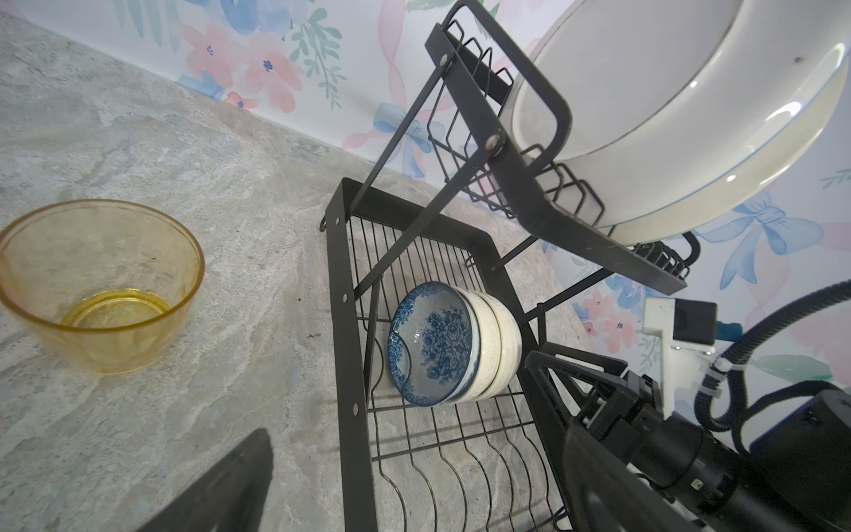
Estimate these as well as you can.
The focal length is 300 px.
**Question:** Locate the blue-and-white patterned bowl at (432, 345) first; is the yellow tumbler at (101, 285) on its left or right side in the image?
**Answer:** Left.

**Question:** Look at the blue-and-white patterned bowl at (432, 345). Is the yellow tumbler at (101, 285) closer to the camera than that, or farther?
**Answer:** Closer.

